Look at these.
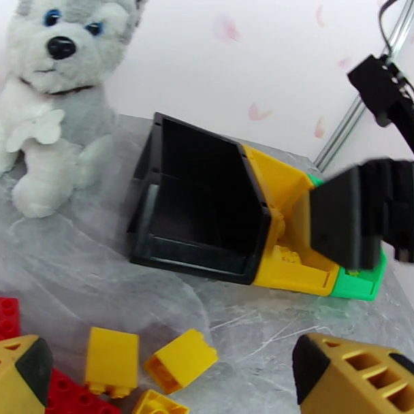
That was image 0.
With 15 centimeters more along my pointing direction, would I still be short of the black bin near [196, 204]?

Yes

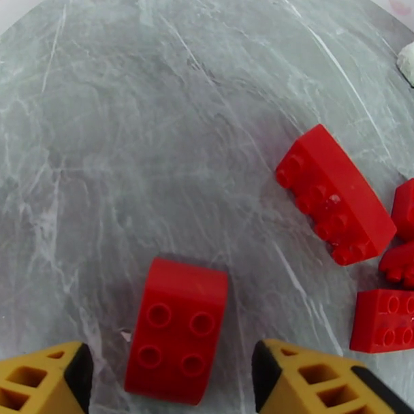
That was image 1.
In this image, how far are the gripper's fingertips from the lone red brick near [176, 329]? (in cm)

1.1

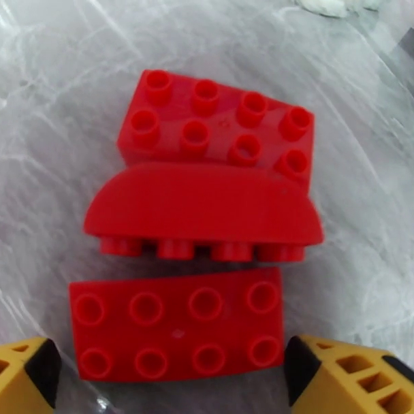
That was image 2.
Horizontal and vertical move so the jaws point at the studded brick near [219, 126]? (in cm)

right: 1.2 / up: 6.9

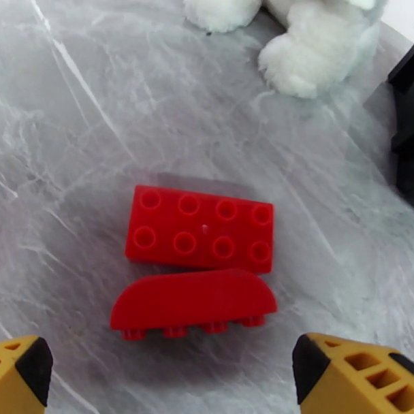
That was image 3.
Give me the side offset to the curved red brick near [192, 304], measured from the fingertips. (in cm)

right: 0.4

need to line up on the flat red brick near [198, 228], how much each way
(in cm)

right: 0.8 / up: 2.4

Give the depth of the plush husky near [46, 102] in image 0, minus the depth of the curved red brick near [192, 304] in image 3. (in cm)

10.0

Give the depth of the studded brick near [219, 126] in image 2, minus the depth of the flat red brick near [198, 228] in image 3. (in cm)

-3.3

